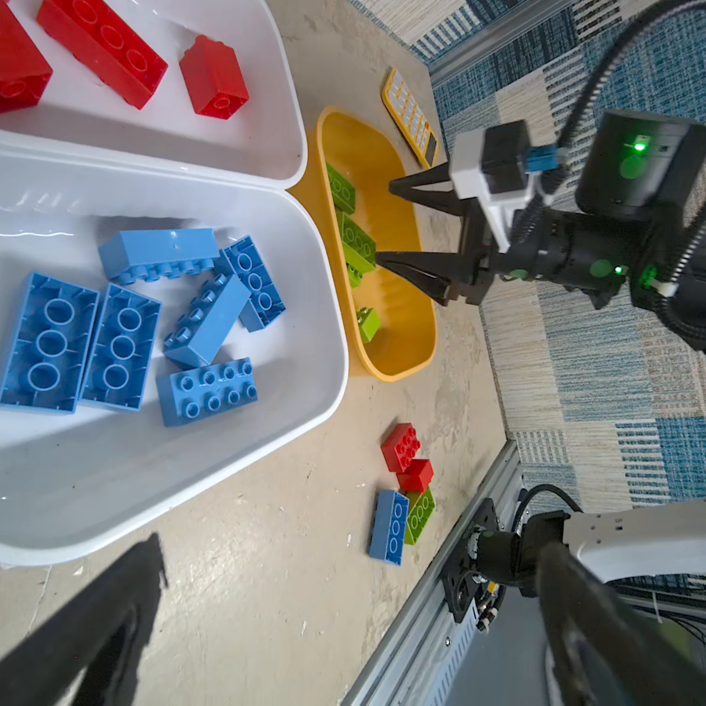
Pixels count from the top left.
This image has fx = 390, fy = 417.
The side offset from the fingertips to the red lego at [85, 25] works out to 0.15 metres to the left.
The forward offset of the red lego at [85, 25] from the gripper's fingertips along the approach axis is 0.23 metres.
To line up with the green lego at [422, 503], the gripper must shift right.
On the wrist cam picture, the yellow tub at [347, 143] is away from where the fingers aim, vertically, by 0.08 metres up.
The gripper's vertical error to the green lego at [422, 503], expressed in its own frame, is 0.28 metres down.
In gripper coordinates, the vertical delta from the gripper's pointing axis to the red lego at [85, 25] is 0.14 metres up.
